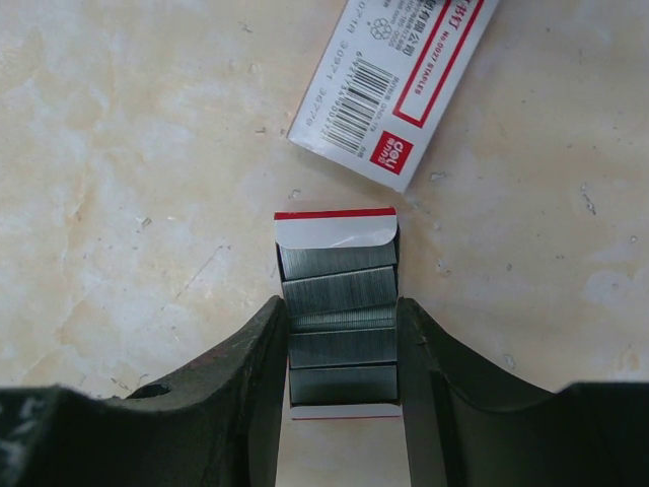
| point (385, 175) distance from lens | 13.0 cm |
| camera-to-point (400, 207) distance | 14.4 cm |
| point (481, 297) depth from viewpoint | 14.8 cm |
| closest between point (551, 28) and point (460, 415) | point (460, 415) |
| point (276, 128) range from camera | 14.2 cm |
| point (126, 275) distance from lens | 15.5 cm |
